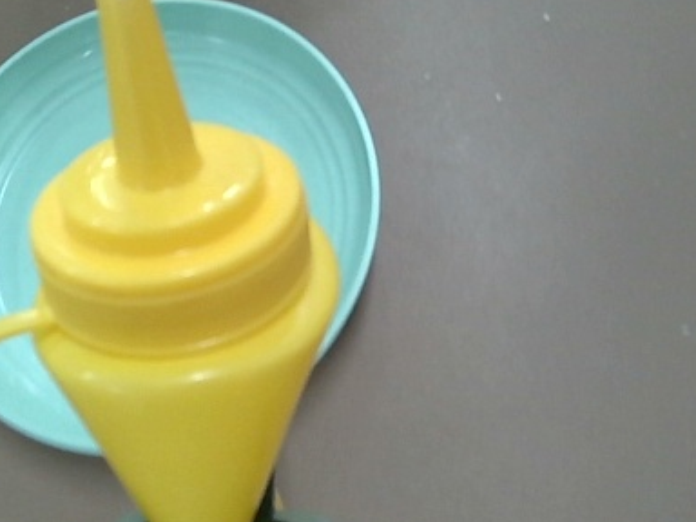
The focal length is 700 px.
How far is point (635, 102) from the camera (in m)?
0.300
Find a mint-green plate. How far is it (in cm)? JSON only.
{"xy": [251, 73], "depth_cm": 31.9}
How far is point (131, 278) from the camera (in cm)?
8.7
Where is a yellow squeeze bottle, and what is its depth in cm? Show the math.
Pixel: (185, 261)
Endpoints: (41, 273), (321, 340)
Size in the image = √((321 − 41)² + (340 − 273)²) = 288 px
Real size ≈ 3.9 cm
Distance from the camera = focal length × real size ÷ size in the image = 700 × 3.9 ÷ 288 = 9.5 cm
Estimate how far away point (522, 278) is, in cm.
28.4
